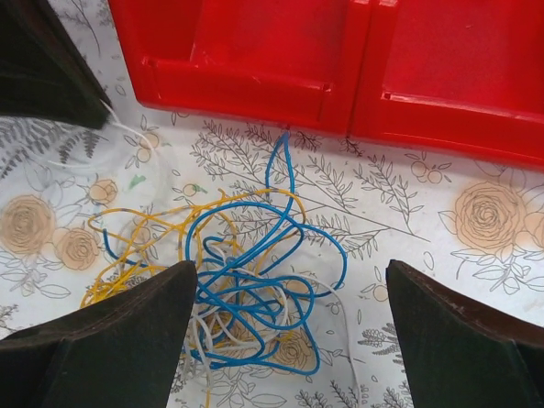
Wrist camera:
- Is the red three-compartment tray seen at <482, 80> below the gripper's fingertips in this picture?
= no
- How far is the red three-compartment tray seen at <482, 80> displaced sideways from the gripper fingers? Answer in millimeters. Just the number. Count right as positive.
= 113
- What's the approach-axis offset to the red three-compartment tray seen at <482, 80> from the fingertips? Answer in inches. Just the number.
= 4.8
